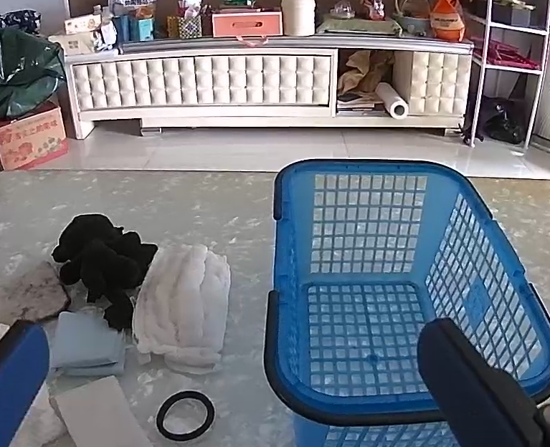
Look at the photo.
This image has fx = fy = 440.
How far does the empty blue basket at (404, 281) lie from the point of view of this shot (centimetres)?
44.2 cm
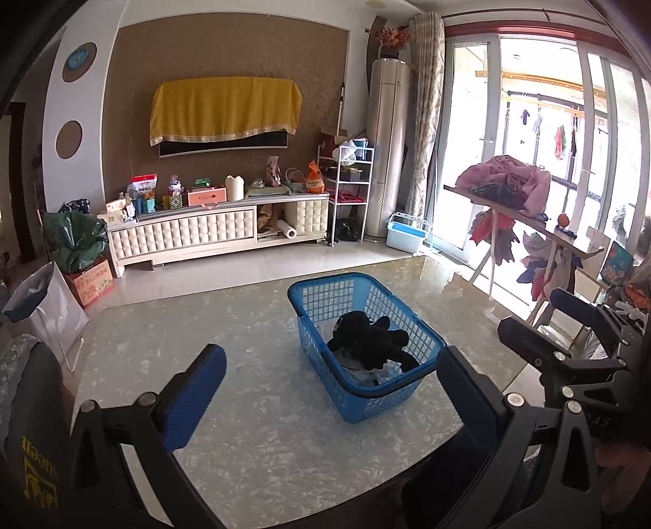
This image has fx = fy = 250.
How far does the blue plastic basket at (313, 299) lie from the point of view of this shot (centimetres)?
48.3 cm
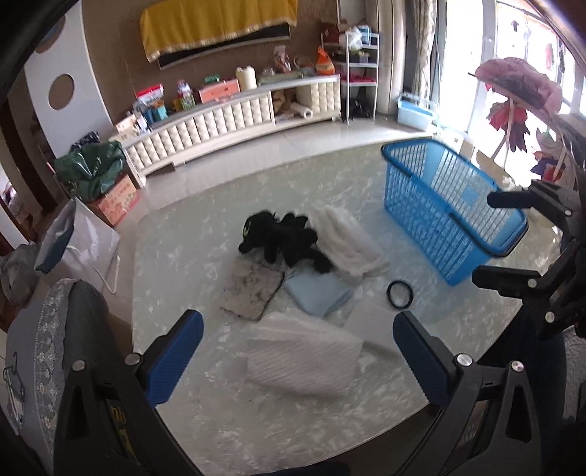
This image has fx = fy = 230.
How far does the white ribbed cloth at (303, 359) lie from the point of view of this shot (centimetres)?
23.4 cm
